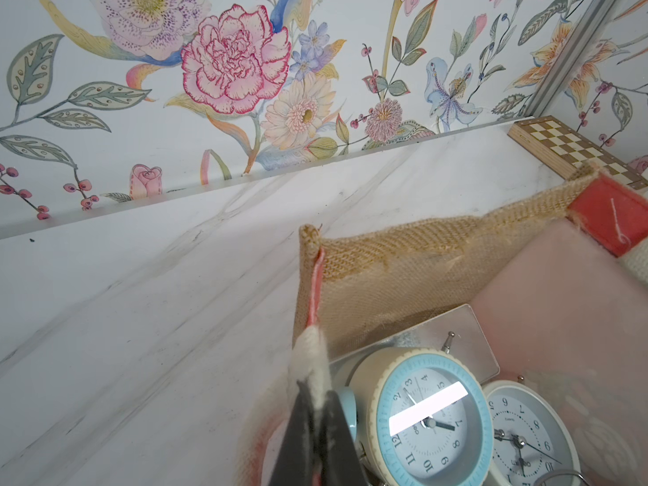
Please report the distance between the lens and the point at [515, 60]. [centimeters] No need to be exact.
Approximately 66 cm
ok so the canvas bag at pixel [404, 268] and the chessboard box at pixel [564, 153], which one is further away from the camera in this shot
The chessboard box
What is the depth value of the round clock at pixel [432, 423]? [centimeters] No need to be exact.
Approximately 18 cm
Work out which of the point at [445, 46] and the point at [571, 428] is closer to the camera.
The point at [571, 428]
